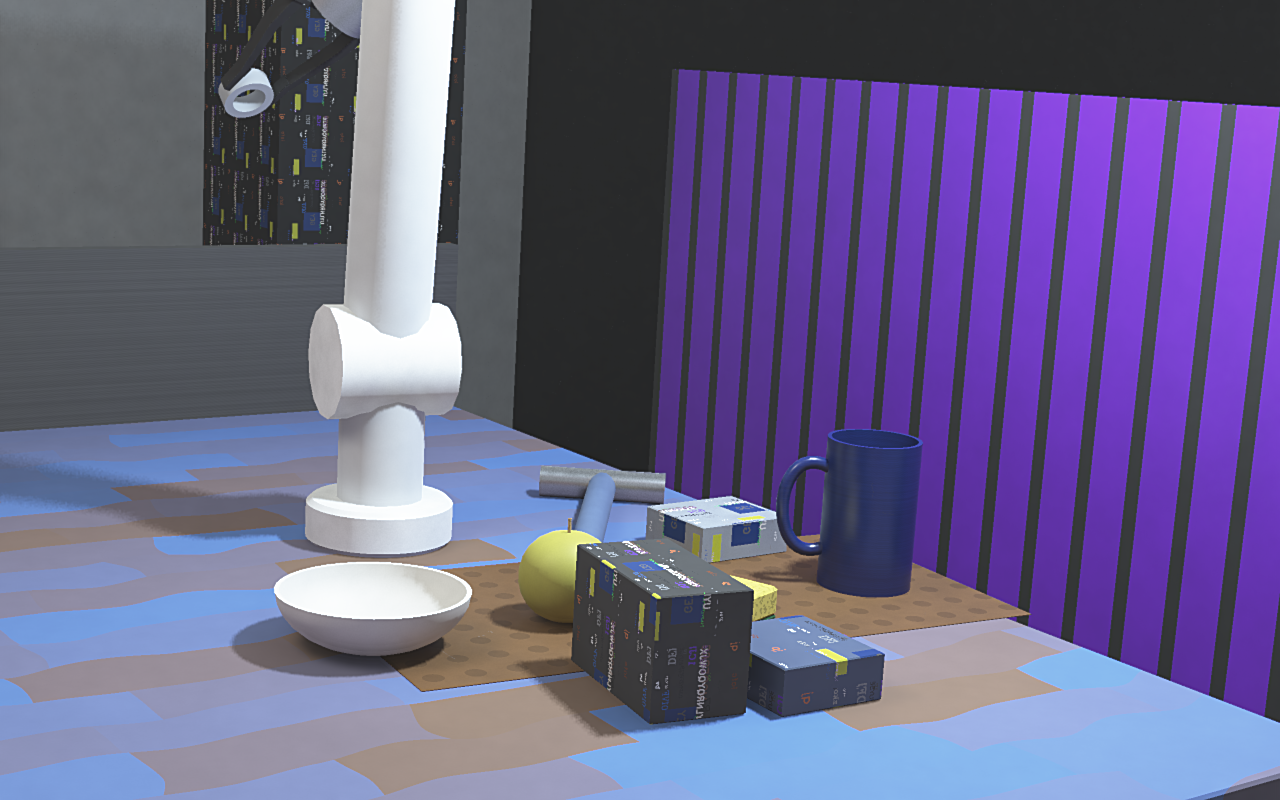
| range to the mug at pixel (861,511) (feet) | 4.4 |
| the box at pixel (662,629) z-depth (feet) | 3.5 |
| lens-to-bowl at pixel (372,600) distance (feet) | 4.0 |
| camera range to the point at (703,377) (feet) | 6.9 |
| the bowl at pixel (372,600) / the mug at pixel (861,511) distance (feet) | 1.2 |
